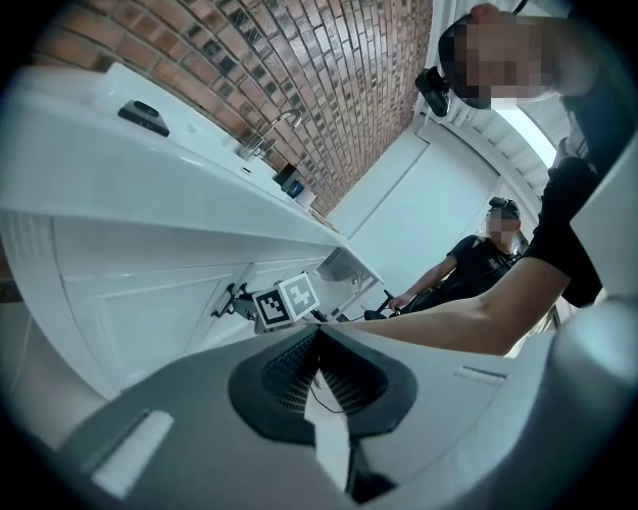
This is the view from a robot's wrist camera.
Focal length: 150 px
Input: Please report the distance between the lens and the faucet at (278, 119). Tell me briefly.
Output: About 0.435 metres.
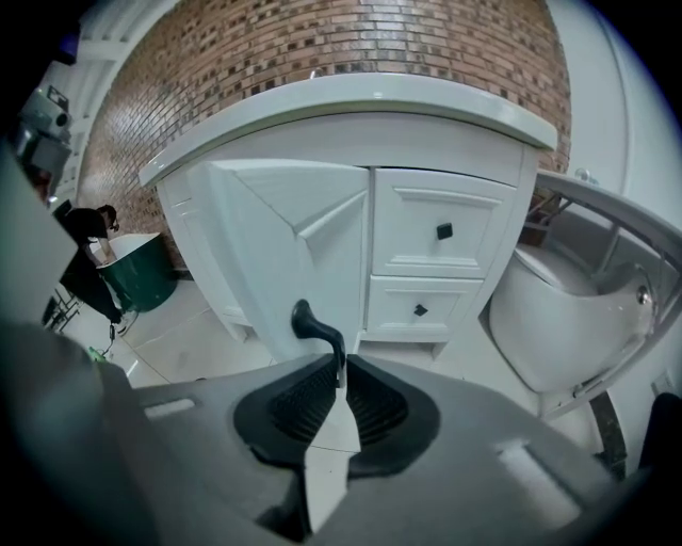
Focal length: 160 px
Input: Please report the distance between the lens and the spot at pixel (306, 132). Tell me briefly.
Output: About 0.214 metres.
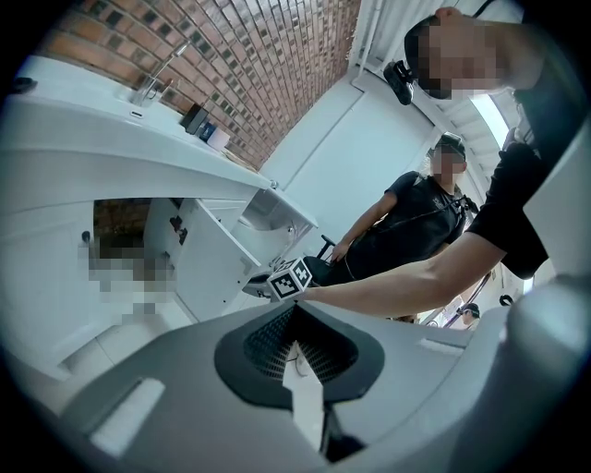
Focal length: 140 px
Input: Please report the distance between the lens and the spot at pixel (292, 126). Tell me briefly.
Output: About 1.312 metres.
